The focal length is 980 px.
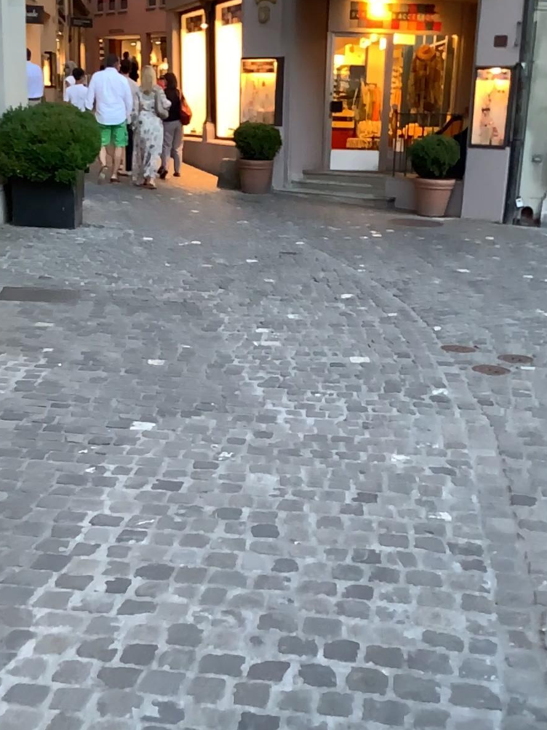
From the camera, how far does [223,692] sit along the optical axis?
2192 millimetres

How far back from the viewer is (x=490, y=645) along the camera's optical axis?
2.44m

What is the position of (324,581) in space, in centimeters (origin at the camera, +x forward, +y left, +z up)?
(273, -14, -60)

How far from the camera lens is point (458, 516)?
3.23 meters

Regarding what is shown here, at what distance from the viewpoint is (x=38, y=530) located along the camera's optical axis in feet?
9.69

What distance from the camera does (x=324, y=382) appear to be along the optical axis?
186 inches

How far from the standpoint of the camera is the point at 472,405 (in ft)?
14.7

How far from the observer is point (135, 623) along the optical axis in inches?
97.2

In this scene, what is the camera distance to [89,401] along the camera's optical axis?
424 cm

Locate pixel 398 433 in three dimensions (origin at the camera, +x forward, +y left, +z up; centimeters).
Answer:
(404, -52, -28)

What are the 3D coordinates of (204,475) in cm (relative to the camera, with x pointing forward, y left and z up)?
(347, 24, -39)

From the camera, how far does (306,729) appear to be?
6.81 feet
